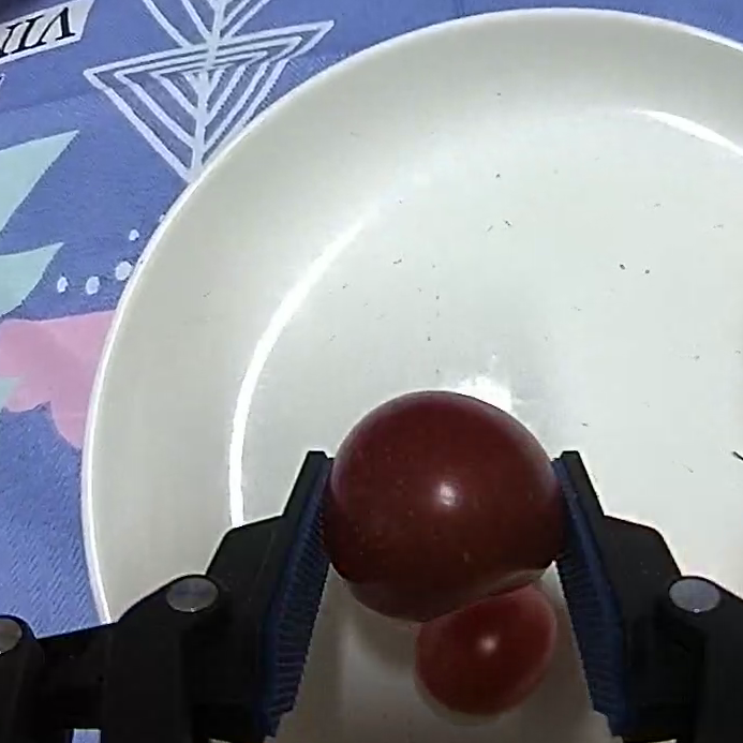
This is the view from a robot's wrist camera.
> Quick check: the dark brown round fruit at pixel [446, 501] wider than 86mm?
No.
